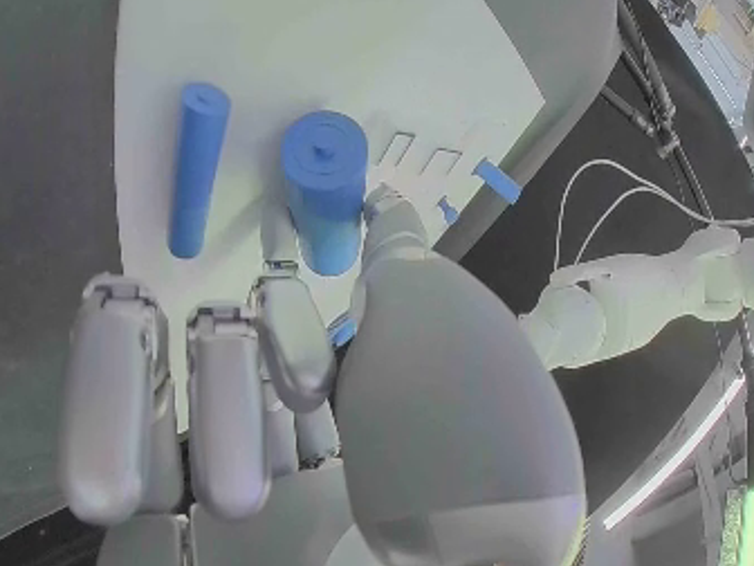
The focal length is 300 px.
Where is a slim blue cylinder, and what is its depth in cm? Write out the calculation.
Location: (196, 165)
Endpoints: (188, 256), (207, 86)
Size in pixels = √((207 − 188)² + (256 − 86)²) = 171 px
Real size ≈ 4.7 cm
Depth = focal length × real size / size in pixels = 300 × 4.7 / 171 = 8.2 cm
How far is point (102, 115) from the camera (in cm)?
6.2
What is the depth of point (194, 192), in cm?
8.2
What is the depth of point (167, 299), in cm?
13.0
